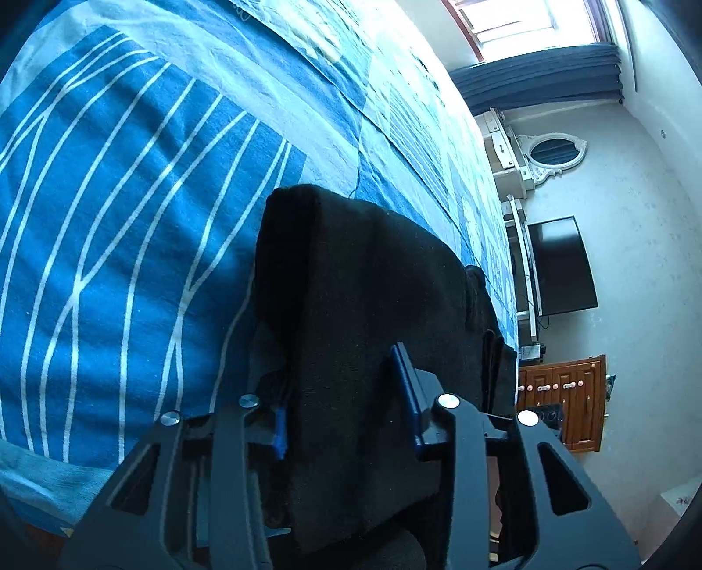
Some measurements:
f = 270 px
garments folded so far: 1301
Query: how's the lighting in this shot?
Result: it's fairly bright with a cool bluish tint, and the window at the top is blown out.
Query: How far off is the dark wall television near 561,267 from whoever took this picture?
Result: 1.68 meters
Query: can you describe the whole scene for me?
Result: a dark gripper reaches over some black fabric on a bed covered in blue patterned bedding with white lines. the room behind appears turned on its side, with a dark tv, an oval mirror in a white frame and a brown wooden piece of furniture along a pale wall. a bright window with dark blue curtains is near the top.
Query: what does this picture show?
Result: a two-jawed gripper is over a piece of black fabric lying on a blue patterned bed, with a bedroom seen sideways behind it.
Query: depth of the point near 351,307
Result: 0.10 meters
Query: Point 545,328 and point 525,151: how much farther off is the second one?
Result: 0.56 meters
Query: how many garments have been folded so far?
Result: 1301 garments
